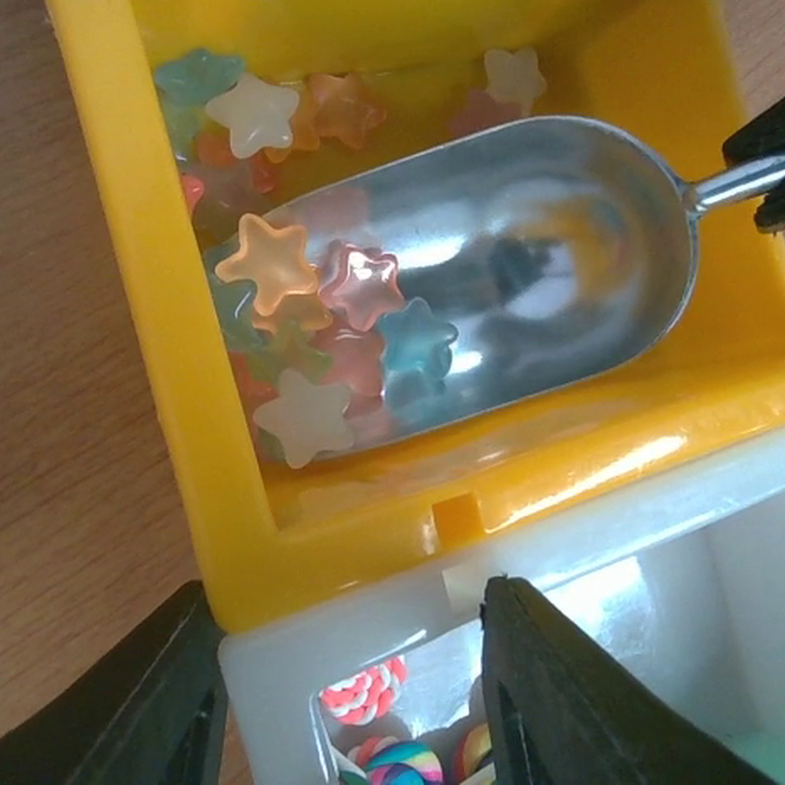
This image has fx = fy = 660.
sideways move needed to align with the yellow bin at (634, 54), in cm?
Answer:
right: 7.7 centimetres
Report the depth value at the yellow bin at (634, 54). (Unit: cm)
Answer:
~18.2 centimetres
